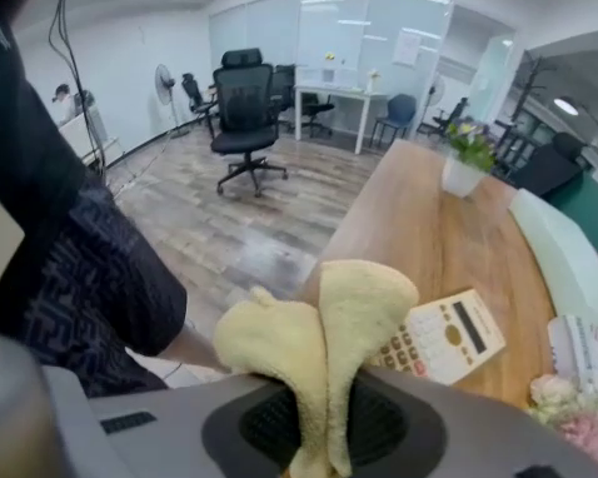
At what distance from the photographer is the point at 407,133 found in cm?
251.4

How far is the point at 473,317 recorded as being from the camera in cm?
13.6

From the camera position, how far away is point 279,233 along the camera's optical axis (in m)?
1.279

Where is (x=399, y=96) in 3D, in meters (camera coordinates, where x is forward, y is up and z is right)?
(2.160, 2.071, 1.317)

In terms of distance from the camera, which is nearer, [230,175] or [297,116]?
[230,175]

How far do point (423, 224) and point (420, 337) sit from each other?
0.172m

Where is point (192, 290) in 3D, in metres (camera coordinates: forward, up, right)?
(0.997, -0.275, -0.611)

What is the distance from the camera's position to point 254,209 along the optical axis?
146.9 cm

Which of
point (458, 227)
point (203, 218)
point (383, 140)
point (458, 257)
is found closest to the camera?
point (458, 257)

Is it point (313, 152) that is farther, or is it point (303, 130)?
point (303, 130)

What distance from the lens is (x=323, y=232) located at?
4.196 feet

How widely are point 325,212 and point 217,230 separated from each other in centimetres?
79.8

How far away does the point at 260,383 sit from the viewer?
73 millimetres

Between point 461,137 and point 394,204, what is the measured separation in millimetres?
175

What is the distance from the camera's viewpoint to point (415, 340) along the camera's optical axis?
0.429 ft

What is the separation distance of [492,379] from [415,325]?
10.0 cm

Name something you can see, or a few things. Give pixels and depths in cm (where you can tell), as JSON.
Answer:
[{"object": "calculator", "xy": [448, 334], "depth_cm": 12.9}, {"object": "cloth", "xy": [334, 320]}]

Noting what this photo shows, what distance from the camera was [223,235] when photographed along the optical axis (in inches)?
50.58
